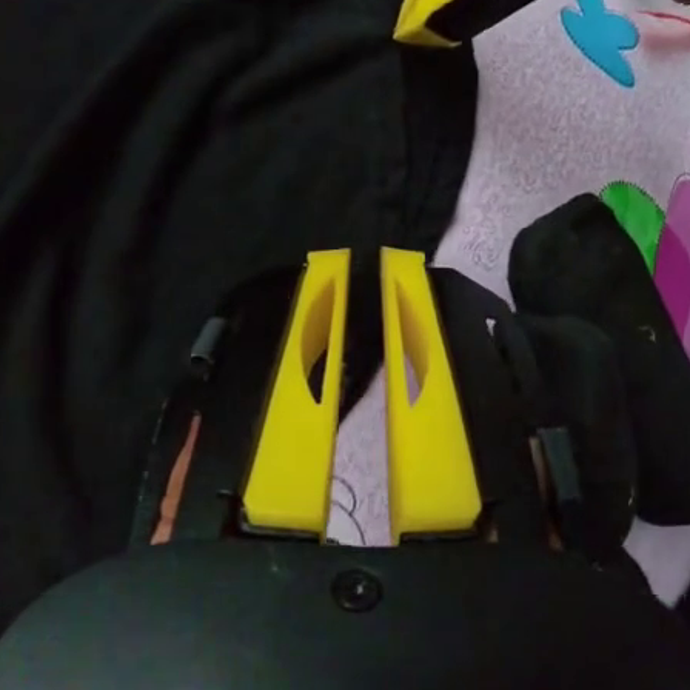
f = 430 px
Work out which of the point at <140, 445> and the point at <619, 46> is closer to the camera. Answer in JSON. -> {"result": "point at <140, 445>"}
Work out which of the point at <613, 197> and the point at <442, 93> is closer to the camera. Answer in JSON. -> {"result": "point at <442, 93>"}
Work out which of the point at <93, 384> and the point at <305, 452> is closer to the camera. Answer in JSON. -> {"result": "point at <305, 452>"}
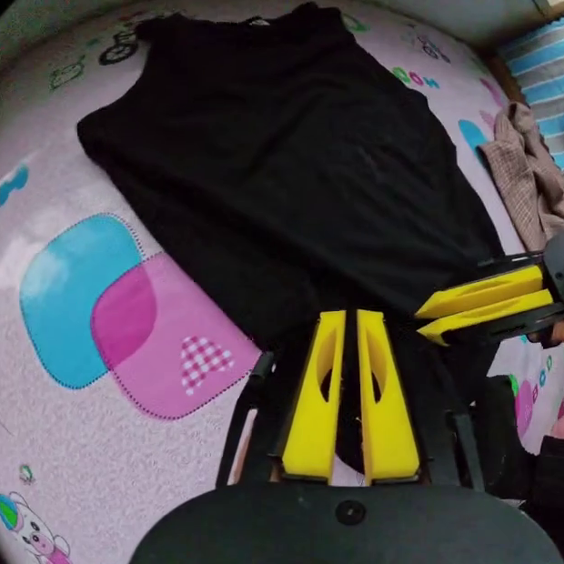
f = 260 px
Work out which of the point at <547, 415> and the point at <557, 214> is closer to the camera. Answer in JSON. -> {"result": "point at <547, 415>"}
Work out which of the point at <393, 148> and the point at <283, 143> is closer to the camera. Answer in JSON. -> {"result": "point at <283, 143>"}
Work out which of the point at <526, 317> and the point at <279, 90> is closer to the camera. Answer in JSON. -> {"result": "point at <526, 317>"}
